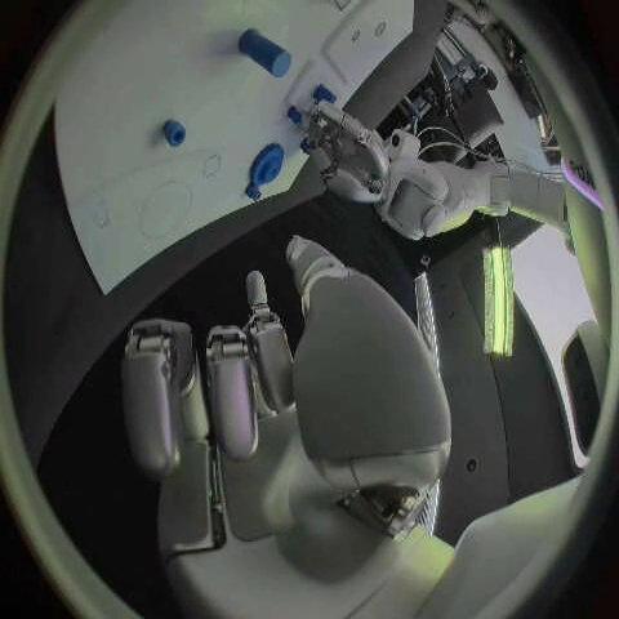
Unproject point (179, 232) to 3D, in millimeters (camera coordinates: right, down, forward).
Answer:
(-160, -79, 181)

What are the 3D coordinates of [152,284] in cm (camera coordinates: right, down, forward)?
(-22.8, -3.0, 20.0)

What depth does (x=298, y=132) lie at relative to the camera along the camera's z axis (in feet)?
0.732

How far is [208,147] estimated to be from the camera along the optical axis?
126 millimetres

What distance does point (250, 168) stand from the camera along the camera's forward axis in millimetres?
212

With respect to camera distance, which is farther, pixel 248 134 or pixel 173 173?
pixel 248 134

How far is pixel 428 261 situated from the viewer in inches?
83.47

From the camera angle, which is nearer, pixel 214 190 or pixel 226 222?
pixel 214 190

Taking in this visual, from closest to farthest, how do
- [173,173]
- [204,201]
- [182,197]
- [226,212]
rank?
[173,173] → [182,197] → [204,201] → [226,212]

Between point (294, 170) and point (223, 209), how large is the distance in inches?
7.25

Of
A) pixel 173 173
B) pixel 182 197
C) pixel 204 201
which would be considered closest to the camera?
pixel 173 173

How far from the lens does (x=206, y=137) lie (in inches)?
4.52

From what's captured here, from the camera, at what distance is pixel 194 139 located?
4.16 inches

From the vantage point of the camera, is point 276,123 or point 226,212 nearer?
point 276,123

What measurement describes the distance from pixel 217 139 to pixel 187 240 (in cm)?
13.8

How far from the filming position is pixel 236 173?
0.195m

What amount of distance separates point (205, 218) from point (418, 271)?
275.4 centimetres

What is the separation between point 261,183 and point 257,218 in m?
0.160

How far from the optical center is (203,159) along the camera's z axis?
131 millimetres

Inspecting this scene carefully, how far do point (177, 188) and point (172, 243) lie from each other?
7.0 cm

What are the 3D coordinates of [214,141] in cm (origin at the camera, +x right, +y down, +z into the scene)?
(-8.8, -13.2, 12.6)

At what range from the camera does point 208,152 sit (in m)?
0.131

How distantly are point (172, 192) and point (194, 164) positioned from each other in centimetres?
3.1
